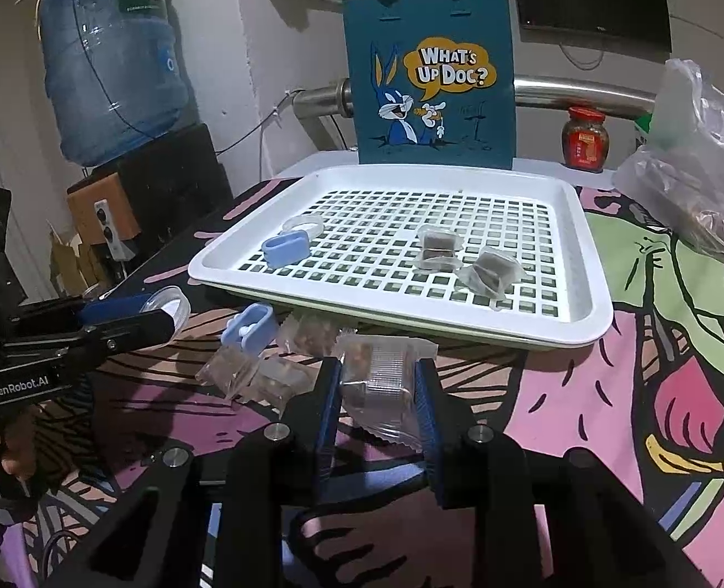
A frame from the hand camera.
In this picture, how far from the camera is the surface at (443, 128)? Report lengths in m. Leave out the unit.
0.473
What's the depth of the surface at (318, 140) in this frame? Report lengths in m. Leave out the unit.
0.726
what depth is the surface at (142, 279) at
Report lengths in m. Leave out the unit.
0.337
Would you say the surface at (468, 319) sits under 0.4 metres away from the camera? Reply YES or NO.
YES.
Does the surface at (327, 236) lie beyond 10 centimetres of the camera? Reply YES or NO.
YES.
